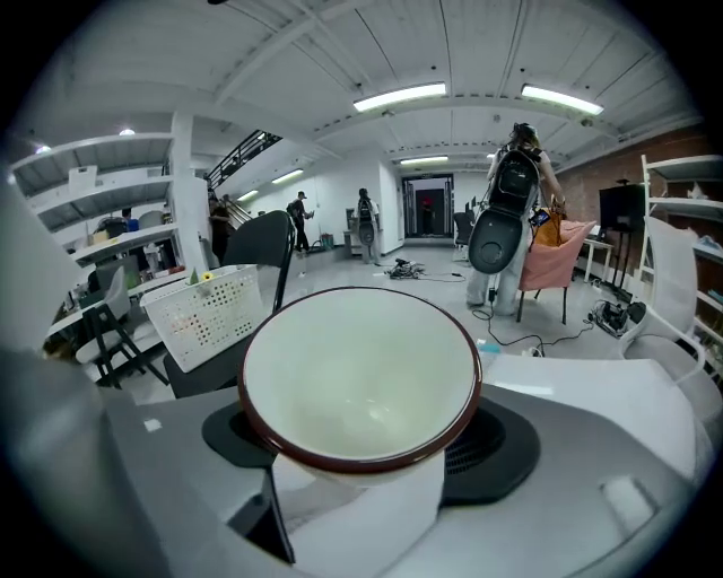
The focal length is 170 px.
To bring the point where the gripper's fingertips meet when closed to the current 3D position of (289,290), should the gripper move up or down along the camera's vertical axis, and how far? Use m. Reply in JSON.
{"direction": "up", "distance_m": 0.106}

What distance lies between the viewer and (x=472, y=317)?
48.40 inches

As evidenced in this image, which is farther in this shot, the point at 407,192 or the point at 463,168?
the point at 407,192

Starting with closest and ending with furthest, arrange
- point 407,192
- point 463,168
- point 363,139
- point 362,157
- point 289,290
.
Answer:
point 289,290 → point 363,139 → point 362,157 → point 463,168 → point 407,192

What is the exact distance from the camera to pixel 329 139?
2945 mm

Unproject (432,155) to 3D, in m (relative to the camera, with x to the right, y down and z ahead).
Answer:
(1.803, -3.590, 3.494)

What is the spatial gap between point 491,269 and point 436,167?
5146 millimetres

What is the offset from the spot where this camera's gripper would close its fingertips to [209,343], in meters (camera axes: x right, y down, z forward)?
(-0.420, 0.085, 0.268)

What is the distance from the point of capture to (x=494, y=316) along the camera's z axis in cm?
119.7

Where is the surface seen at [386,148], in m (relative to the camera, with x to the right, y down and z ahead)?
(0.648, -3.808, 3.627)

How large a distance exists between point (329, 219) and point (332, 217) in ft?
0.411

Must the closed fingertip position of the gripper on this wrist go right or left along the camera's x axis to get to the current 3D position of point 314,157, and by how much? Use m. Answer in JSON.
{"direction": "left", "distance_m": 1.259}

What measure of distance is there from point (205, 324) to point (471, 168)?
650.7 cm

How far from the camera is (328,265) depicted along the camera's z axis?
3691 mm

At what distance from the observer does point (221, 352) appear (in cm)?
40.7

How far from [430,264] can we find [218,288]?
3155mm

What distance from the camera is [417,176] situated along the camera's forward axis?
520.0cm

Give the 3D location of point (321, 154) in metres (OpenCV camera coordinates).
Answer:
(-1.058, -3.666, 3.655)

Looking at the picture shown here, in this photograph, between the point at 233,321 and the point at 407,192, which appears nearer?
the point at 233,321

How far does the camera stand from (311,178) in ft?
13.821

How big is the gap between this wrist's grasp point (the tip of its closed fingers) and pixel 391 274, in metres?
2.344

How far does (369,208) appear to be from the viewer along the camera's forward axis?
2975 millimetres

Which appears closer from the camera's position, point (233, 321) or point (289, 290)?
point (233, 321)

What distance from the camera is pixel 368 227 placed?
313.8 cm

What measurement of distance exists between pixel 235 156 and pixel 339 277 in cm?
546.5

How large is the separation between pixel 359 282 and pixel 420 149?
13.493 feet

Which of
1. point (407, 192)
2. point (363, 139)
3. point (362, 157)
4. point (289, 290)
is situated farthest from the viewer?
point (407, 192)
